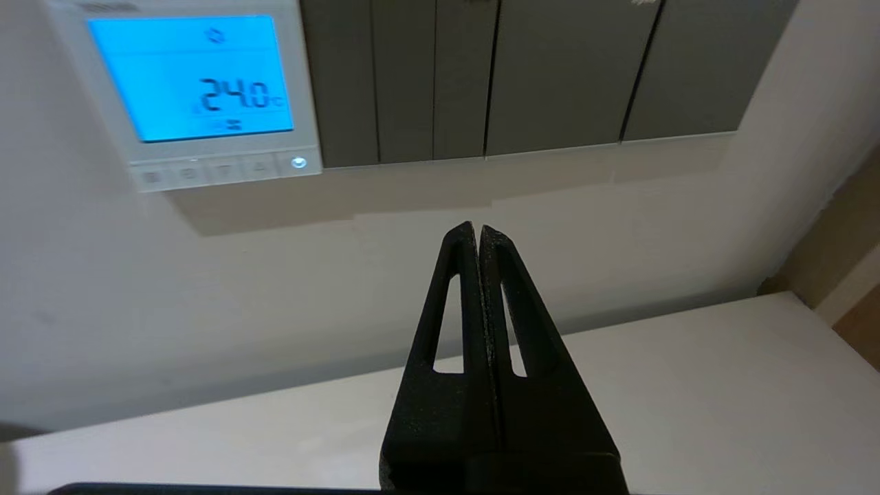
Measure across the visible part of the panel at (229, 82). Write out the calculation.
True size ≈ 8.7 cm
Edge pixels: (89, 97), (308, 74)
Apparent size = √((308 - 89)² + (97 - 74)²) = 220 px
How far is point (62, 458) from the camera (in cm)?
28.8
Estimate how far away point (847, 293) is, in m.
0.392
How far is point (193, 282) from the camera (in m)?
0.275
